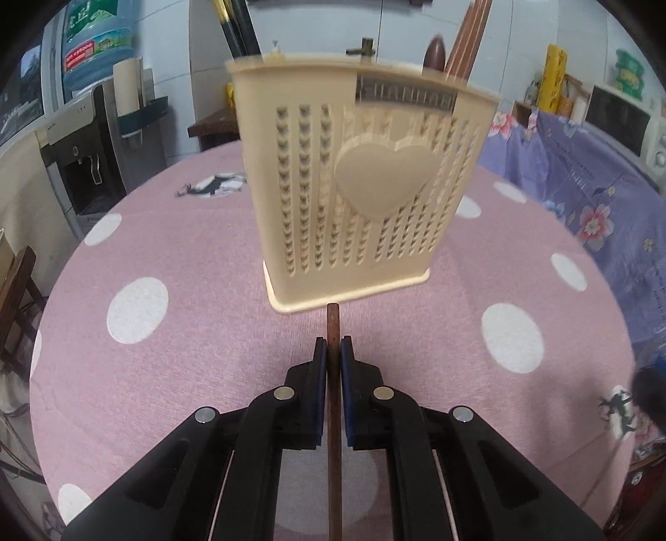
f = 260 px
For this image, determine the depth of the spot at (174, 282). It's 19.1 cm away.
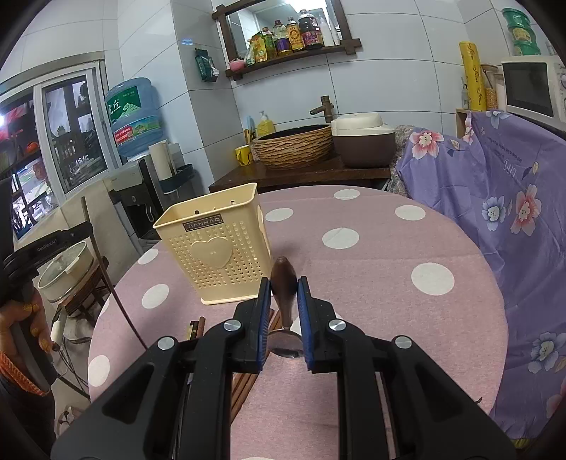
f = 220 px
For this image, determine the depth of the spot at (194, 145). It's 95.2 cm away.
